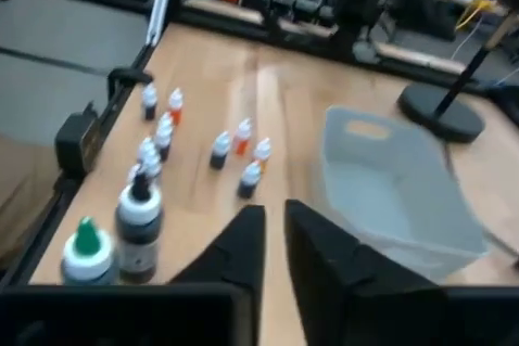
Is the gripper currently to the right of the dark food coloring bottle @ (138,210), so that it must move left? Yep.
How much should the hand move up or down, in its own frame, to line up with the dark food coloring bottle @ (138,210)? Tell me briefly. Move the gripper 2.6 inches down.
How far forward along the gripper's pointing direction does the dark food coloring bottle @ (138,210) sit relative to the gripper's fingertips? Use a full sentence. Measured along the approach axis, the fingertips are short of the dark food coloring bottle @ (138,210) by 4.5 inches.
